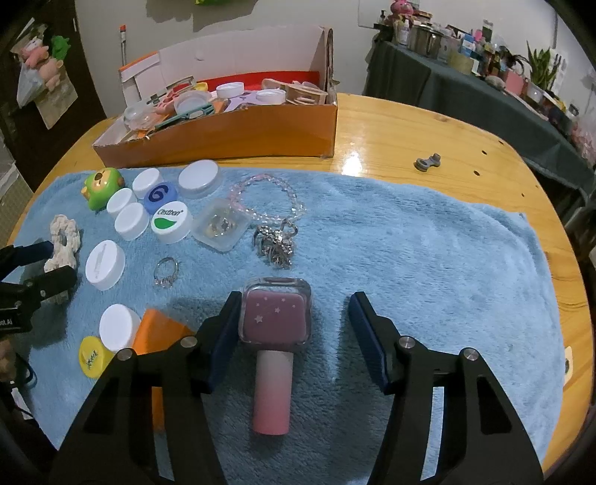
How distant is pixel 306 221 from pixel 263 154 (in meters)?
0.091

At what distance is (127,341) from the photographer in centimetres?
9.5

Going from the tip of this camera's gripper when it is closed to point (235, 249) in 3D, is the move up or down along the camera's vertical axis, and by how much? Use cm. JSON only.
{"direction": "up", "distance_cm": 2.9}

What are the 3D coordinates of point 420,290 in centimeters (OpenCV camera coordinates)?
(7.5, 3.2, 12.3)

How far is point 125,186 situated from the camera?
184 mm

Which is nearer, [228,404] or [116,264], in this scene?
[228,404]

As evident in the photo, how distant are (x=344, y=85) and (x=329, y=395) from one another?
1.295 metres

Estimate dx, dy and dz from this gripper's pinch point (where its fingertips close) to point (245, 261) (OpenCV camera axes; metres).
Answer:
(-0.032, -0.022, 0.008)

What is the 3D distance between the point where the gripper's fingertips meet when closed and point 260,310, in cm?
3.3

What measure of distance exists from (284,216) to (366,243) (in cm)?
5.7

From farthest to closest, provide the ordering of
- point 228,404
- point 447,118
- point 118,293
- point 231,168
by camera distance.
point 447,118
point 231,168
point 118,293
point 228,404

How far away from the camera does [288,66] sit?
0.283 metres

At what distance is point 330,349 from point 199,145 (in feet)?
0.635

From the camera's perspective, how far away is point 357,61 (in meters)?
0.878

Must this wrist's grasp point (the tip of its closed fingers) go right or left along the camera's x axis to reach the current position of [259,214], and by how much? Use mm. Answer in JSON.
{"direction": "left", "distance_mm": 26}

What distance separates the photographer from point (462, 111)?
1.392 feet

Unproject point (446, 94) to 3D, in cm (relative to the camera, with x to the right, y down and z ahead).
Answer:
(38.0, -36.4, 40.4)

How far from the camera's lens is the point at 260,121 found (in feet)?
0.546

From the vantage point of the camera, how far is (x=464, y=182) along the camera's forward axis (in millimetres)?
191

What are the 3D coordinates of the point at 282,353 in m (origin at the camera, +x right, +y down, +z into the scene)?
(-0.006, 0.052, 0.094)

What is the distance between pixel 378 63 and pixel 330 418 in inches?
45.21

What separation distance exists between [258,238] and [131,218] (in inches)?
4.22

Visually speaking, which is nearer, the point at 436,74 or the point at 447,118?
the point at 447,118

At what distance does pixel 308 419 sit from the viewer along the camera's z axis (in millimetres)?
86

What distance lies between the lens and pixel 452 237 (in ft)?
0.467

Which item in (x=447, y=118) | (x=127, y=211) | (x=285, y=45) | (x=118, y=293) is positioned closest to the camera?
(x=118, y=293)
